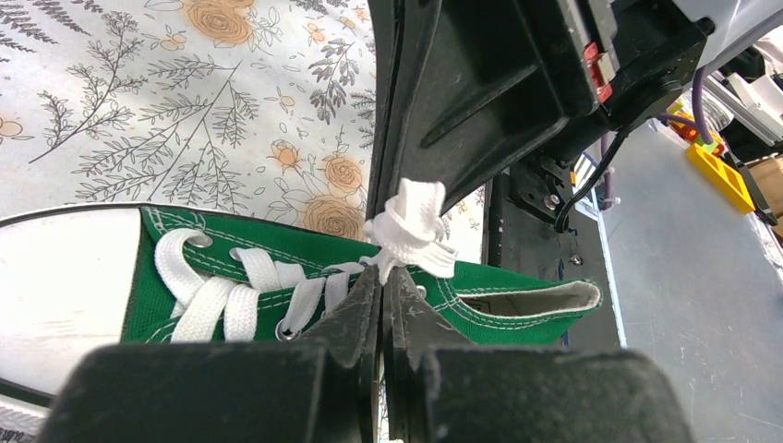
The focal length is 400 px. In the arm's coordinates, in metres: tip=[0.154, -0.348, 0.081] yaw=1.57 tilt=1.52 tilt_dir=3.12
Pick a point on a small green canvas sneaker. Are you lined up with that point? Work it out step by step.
Small green canvas sneaker: at (123, 272)
Where the gripper would land if it went straight down: (387, 275)
Offset right in the picture: about -0.086 m
Offset up in the picture: about -0.008 m
Picture right, in the arm's axes = (cos(yaw), sin(yaw)) = (cos(1.57), sin(1.57)) = (0.001, 1.000)
Picture up, in the arm's axes = (-sin(yaw), cos(yaw)) = (-1.000, 0.001)
Move = offset right * picture right + offset up * picture up = -0.086 * (0.001, 1.000) + (-0.008) * (-1.000, 0.001) = (0.008, -0.086) m
Goal = tip + move = (0.154, -0.348) + (0.008, -0.086) = (0.162, -0.434) m
Distance to move = sqrt(0.008^2 + (-0.086)^2) = 0.086 m
Lined up (within 0.02 m)? 0.086 >= 0.02, so no
